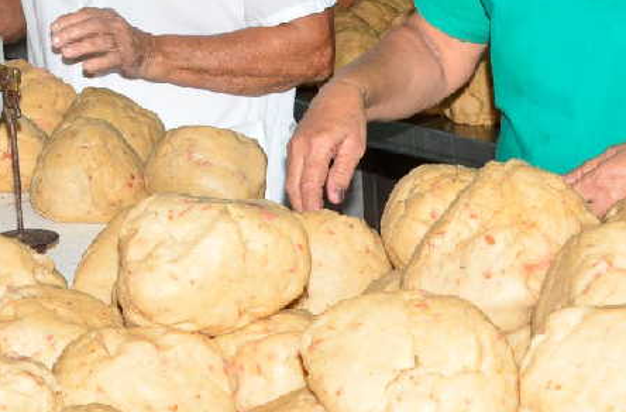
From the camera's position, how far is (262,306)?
1.61m

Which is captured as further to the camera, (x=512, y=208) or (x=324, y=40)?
(x=324, y=40)

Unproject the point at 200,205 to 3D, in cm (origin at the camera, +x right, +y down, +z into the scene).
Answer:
(-15, 0, 160)

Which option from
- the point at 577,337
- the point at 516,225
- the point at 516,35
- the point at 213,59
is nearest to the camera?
the point at 577,337

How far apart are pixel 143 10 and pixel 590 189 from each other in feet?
5.49

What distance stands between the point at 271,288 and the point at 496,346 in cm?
36

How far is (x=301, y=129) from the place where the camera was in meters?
2.28

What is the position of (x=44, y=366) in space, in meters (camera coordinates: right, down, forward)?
(-0.34, 0.20, 1.47)

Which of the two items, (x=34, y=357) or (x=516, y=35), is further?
(x=516, y=35)

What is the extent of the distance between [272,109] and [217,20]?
0.33 m

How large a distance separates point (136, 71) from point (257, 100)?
50 centimetres

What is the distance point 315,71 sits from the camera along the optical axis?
3226 millimetres

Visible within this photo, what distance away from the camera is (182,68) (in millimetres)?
3008

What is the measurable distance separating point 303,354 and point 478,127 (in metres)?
2.68

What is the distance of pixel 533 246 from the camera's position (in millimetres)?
1538

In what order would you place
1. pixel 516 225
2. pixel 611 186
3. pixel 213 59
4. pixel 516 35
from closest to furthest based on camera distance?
1. pixel 516 225
2. pixel 611 186
3. pixel 516 35
4. pixel 213 59

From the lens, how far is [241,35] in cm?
308

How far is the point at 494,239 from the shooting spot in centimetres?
154

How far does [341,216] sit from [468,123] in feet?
7.28

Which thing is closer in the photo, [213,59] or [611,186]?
[611,186]

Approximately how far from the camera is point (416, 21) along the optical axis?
2.76m

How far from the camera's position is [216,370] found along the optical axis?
1525mm

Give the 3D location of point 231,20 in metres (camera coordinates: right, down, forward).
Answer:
(-0.22, -0.51, 3.20)
